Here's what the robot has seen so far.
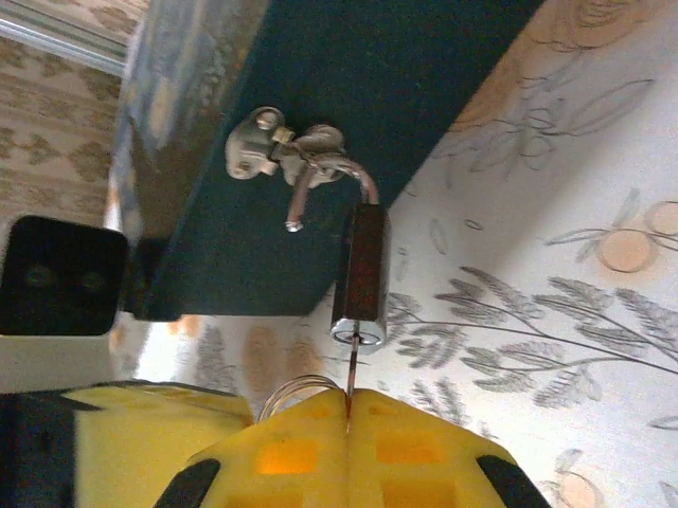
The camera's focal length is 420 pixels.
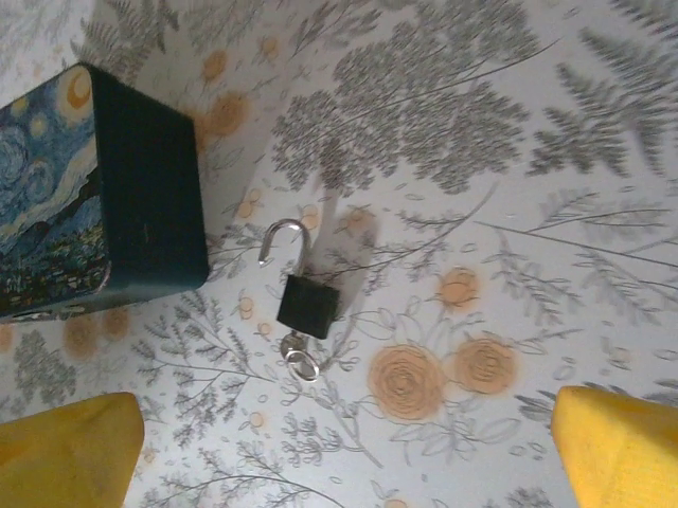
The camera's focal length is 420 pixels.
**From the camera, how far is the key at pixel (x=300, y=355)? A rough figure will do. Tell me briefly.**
0.24 meters from the camera.

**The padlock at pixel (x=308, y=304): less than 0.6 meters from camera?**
Yes.

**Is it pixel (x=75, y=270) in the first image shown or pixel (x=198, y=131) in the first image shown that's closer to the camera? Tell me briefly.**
Pixel (x=198, y=131) in the first image shown sits closer.

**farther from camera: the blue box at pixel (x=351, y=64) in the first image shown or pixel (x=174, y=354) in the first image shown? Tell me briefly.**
The more distant is pixel (x=174, y=354) in the first image shown.

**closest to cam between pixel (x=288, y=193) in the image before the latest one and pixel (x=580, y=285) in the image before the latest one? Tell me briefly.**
Pixel (x=580, y=285) in the image before the latest one is closest.

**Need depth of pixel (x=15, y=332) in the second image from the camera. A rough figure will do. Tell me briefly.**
Estimated at 0.36 meters.

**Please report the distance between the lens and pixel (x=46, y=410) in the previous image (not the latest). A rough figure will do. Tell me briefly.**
The camera is 0.10 meters from pixel (x=46, y=410) in the previous image (not the latest).

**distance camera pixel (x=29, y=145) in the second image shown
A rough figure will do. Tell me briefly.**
Roughly 0.24 meters.

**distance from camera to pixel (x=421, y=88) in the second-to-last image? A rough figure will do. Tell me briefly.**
I'd estimate 0.12 meters.

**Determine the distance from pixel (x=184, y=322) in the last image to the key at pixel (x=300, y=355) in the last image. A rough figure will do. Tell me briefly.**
They're about 0.09 meters apart.

